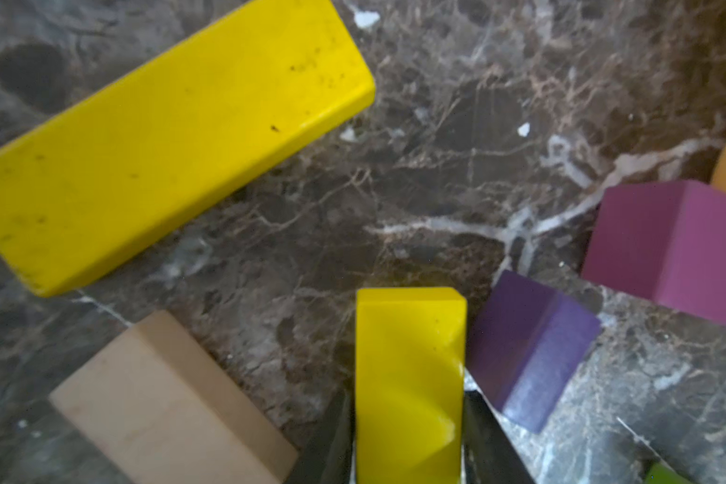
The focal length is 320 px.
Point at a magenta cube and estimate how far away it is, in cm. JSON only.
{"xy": [677, 251], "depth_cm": 7.8}
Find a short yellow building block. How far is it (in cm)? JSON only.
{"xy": [408, 358], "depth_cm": 8.4}
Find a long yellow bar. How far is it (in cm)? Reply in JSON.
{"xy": [168, 134], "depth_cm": 7.2}
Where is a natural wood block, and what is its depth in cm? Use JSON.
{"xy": [168, 416], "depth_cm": 7.7}
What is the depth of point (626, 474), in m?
0.115
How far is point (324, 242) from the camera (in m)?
0.094
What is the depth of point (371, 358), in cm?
8.4
